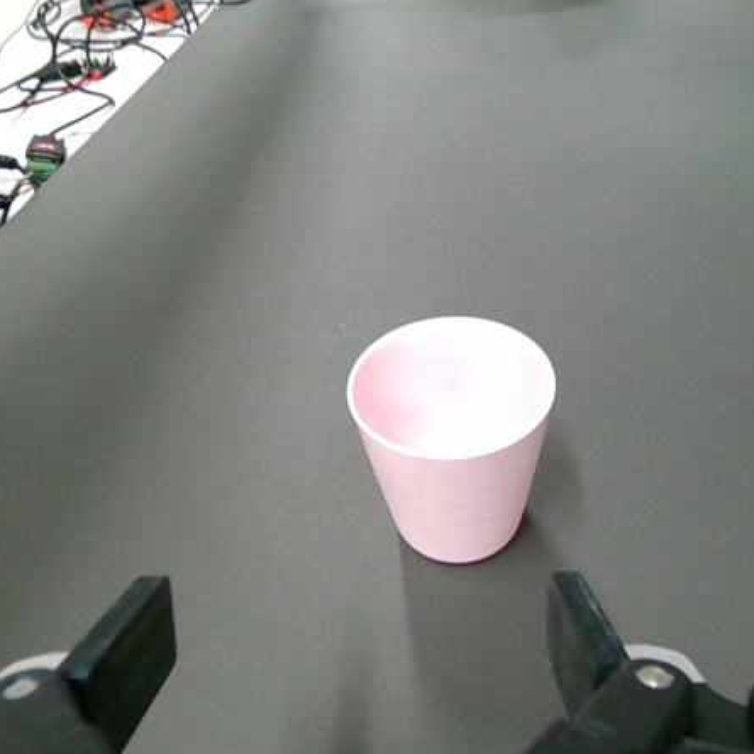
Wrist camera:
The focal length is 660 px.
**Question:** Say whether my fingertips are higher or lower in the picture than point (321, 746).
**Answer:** higher

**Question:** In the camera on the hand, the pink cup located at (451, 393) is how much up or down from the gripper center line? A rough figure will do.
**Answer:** up: 0.04 metres

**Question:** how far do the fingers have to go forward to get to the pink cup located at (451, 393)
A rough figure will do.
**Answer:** about 0.12 metres

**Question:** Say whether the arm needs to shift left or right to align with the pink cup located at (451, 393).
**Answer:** right

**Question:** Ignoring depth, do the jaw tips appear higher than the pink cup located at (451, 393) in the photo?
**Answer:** no

